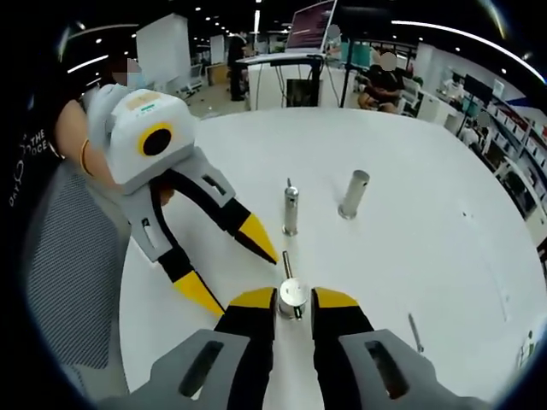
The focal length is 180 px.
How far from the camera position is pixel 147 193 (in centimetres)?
11.3

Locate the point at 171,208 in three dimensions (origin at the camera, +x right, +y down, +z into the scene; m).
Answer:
(-0.168, 0.000, 0.232)

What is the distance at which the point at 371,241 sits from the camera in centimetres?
20.1

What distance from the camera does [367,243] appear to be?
0.652ft

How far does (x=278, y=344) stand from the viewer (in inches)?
5.11

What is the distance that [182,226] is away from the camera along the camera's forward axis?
0.696ft

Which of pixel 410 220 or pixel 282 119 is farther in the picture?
pixel 282 119

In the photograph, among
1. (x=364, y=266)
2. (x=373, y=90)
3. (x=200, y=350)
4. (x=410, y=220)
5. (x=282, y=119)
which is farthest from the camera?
(x=373, y=90)

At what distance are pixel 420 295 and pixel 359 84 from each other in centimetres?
234.0

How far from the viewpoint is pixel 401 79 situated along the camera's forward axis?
1.564m

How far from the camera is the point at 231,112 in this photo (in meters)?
2.357

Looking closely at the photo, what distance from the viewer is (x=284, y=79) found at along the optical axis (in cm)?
159.3

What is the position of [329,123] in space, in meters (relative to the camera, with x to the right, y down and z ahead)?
(0.114, -0.218, 0.417)

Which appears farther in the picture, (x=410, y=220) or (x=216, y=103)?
(x=216, y=103)

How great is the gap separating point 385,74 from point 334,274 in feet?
7.685

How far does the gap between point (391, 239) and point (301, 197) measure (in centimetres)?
13.3

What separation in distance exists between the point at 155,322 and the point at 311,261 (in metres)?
0.188
